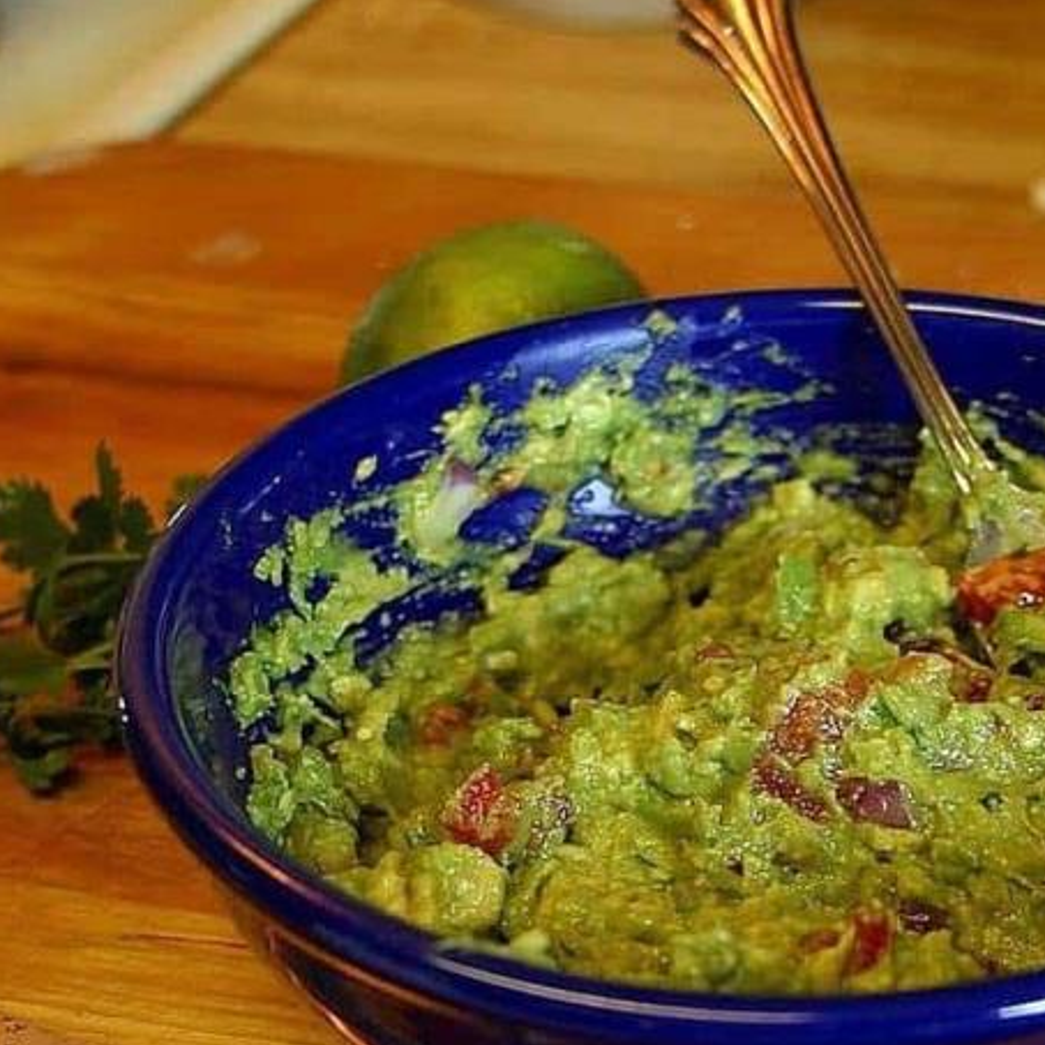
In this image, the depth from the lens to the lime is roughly 0.587 meters.
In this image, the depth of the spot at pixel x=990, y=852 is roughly 0.494 meters.
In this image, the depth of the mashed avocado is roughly 0.501 meters.
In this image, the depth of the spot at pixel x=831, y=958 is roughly 0.466 meters.
